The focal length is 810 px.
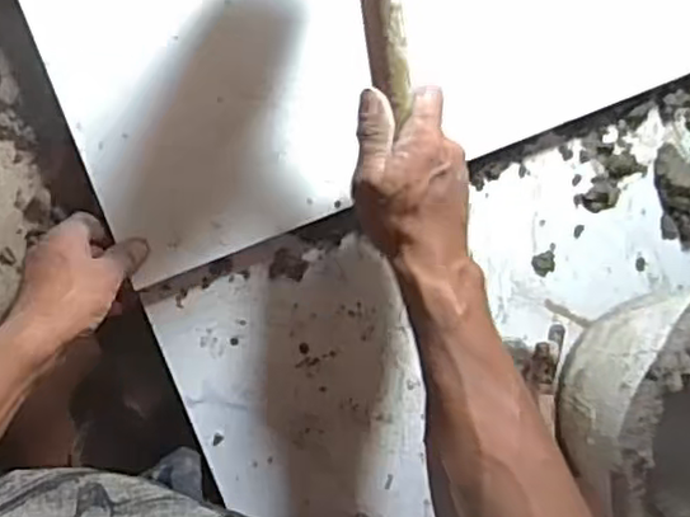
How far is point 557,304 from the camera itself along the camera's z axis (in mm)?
673

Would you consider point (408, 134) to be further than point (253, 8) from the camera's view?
No

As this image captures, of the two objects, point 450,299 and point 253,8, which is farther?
point 253,8

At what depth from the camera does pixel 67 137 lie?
0.562 m

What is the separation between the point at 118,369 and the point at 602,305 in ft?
2.025

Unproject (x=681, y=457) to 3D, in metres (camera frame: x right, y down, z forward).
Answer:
(0.263, 0.159, 0.695)

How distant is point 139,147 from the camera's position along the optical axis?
567mm

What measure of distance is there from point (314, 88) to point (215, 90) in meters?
0.072

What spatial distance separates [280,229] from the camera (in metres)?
0.598

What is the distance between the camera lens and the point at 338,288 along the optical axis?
2.047ft

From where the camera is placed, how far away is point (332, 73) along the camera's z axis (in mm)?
592

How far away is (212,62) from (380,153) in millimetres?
148

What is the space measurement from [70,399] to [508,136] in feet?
2.168

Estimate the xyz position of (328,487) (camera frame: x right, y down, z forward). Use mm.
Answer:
(-15, 178, 638)

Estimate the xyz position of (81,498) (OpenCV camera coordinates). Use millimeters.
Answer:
(-156, 142, 463)

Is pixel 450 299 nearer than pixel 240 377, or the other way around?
pixel 450 299

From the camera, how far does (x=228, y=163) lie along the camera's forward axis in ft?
1.928

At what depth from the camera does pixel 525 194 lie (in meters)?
0.657

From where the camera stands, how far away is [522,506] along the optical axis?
449 mm

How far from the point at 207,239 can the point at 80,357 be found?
50.3 centimetres

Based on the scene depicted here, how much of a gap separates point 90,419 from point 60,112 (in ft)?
1.871
